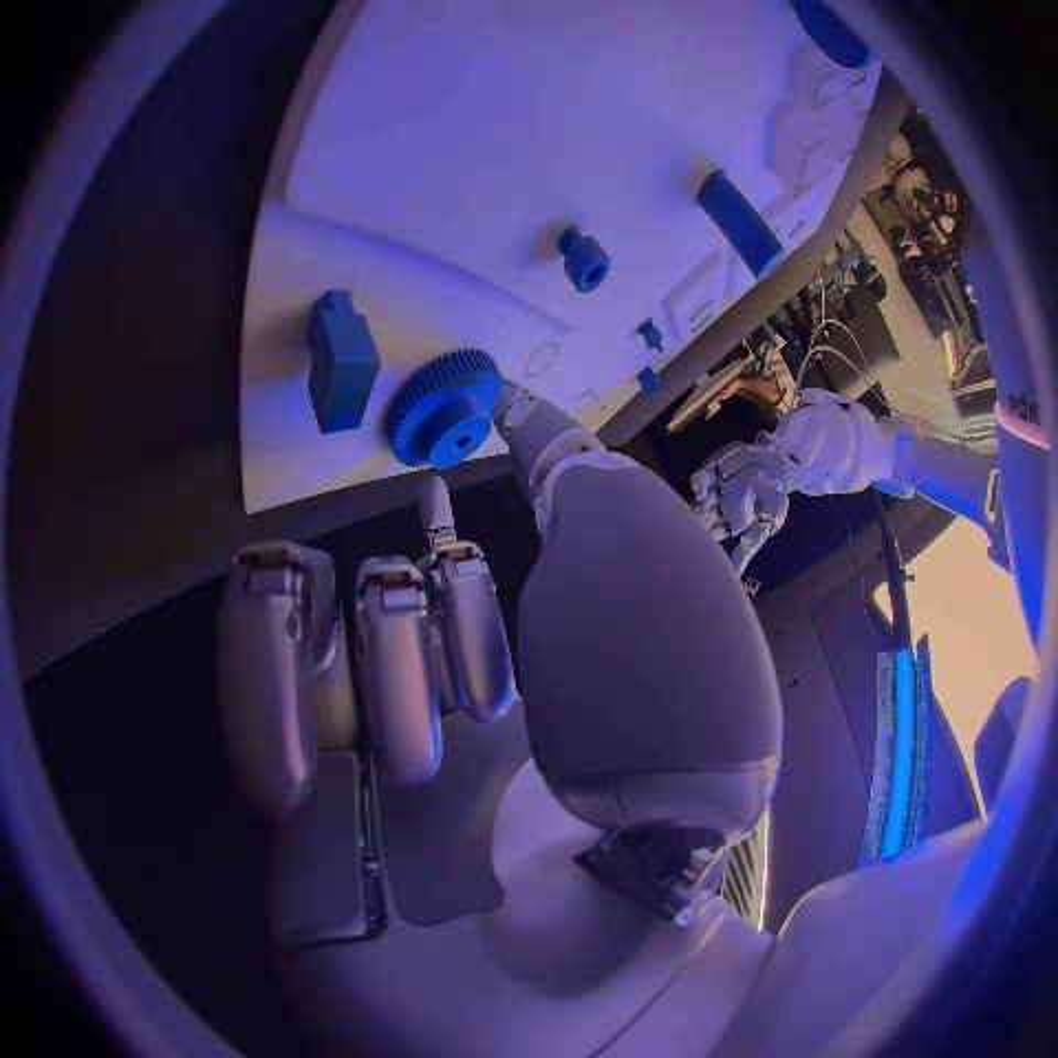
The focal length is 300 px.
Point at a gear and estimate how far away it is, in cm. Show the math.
Position in the image: (448, 408)
Edges: (397, 459), (493, 362)
Apparent span = √((493 − 397)² + (459 − 362)²) = 136 px
Actual span ≈ 5.6 cm
Distance = focal length × actual span / apparent span = 300 × 5.6 / 136 = 12.4 cm
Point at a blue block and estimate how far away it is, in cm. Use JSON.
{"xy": [340, 355], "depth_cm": 5.6}
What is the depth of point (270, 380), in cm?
6.9
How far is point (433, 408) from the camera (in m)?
0.12
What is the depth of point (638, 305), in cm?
16.6
